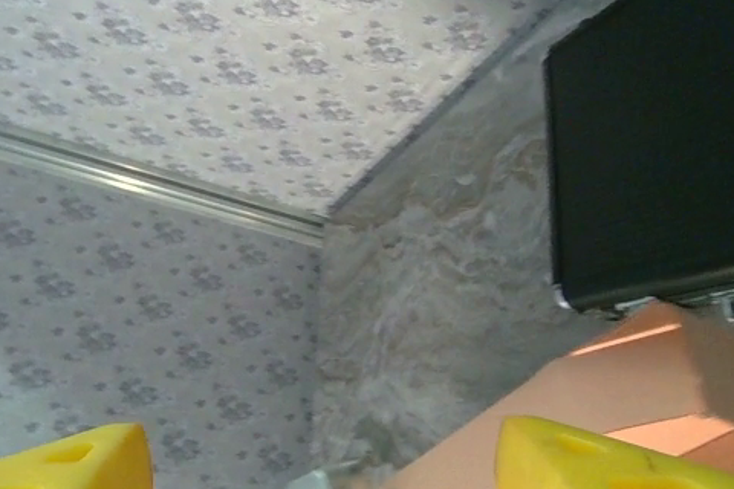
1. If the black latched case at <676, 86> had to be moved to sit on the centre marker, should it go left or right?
left
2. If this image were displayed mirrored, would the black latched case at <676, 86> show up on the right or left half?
left
